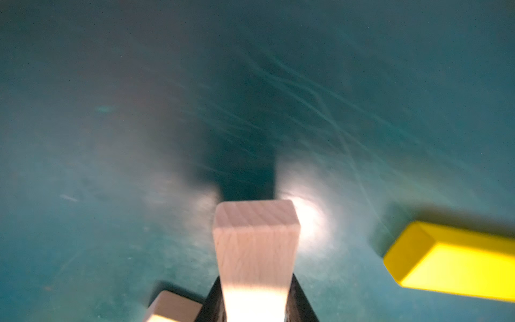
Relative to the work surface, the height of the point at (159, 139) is 0.0 cm.
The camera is 6.6 cm above the work surface.
